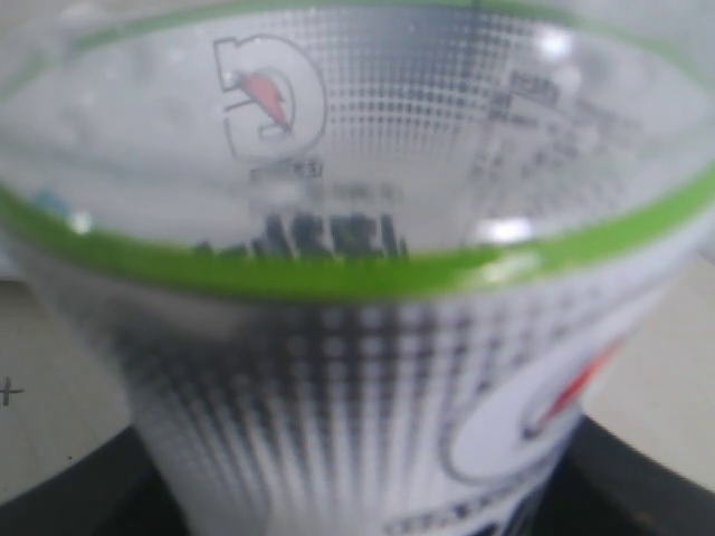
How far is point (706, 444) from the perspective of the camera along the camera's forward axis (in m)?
0.255

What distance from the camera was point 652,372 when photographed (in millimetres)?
282

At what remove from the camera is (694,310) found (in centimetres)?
33.2

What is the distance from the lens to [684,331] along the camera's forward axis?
31.5 cm

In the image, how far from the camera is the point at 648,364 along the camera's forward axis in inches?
11.25

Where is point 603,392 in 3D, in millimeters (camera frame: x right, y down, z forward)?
(117, 68, 263)

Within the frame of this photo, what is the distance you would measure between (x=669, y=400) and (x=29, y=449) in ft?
0.900

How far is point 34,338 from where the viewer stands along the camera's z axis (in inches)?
8.24

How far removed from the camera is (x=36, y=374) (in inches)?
7.87

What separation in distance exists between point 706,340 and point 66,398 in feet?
1.060

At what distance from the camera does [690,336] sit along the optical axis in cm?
31.2

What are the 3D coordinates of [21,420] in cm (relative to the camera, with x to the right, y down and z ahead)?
(-11.2, 5.8, 18.7)

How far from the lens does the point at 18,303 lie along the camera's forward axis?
0.716ft

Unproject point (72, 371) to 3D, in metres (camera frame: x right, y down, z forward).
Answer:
(-0.105, 0.046, 0.205)
